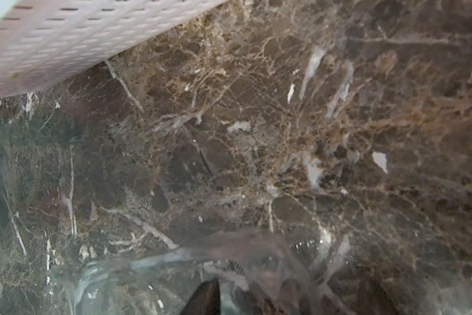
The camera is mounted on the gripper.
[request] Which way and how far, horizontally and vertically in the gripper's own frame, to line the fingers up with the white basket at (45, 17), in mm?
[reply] The gripper should go 85 millimetres to the left and 65 millimetres up.
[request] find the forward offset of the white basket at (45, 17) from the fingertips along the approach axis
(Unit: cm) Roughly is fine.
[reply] Estimated 5 centimetres.
